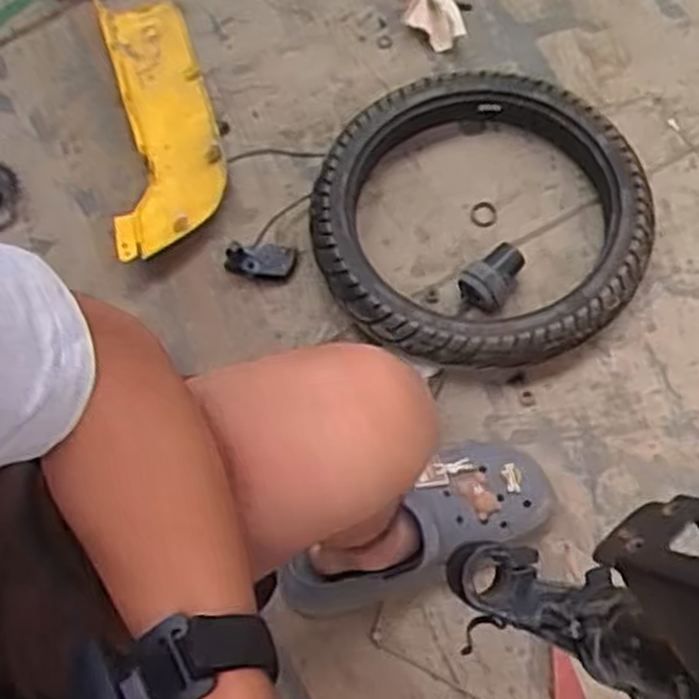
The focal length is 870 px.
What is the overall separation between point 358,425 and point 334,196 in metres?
0.525

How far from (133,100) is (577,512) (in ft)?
2.236

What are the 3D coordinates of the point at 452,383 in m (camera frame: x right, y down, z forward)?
(0.110, 0.036, 0.915)

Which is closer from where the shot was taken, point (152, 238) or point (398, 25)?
point (152, 238)

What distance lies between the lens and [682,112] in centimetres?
101.6

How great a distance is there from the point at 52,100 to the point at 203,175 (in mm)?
226

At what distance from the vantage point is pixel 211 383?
1.509ft

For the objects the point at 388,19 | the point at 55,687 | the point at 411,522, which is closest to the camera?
the point at 55,687

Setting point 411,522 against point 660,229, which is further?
point 660,229

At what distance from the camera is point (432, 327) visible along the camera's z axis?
2.844 ft

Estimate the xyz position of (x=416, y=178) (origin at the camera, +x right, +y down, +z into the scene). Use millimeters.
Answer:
(77, -196, 989)

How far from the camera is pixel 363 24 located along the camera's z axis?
103.6cm

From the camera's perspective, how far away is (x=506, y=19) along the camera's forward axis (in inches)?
41.60

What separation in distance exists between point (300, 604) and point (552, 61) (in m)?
0.691

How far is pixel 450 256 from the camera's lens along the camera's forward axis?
3.165 feet

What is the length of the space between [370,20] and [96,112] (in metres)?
0.344

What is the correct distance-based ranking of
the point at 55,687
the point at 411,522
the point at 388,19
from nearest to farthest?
1. the point at 55,687
2. the point at 411,522
3. the point at 388,19

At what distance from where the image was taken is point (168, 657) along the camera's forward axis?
0.363 meters

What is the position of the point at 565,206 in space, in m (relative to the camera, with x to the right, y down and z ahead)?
(0.245, -0.163, 0.974)

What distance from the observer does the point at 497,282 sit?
0.906m

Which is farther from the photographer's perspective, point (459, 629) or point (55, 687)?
point (459, 629)

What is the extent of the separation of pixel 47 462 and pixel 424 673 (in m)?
0.520

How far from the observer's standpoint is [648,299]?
3.051 ft
